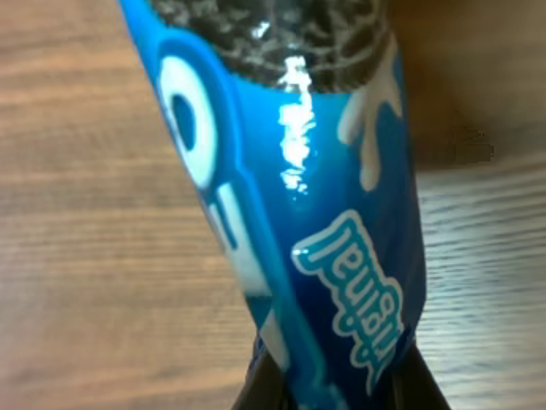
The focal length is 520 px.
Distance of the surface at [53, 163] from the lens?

approx. 0.190 m

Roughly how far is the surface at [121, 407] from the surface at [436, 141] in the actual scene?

approx. 0.193 m

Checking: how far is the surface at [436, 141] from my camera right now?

approx. 0.143 m

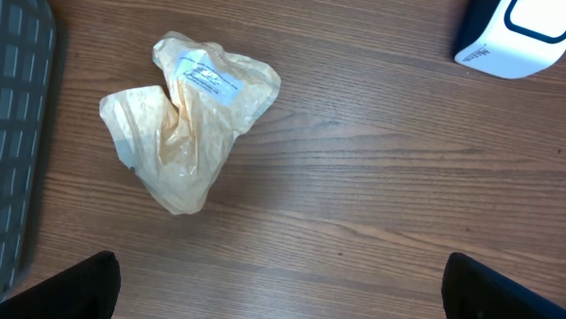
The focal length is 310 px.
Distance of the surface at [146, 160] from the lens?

approx. 0.296 m

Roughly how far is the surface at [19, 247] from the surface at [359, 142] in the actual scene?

approx. 0.406 m

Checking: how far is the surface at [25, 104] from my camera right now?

approx. 0.294 m

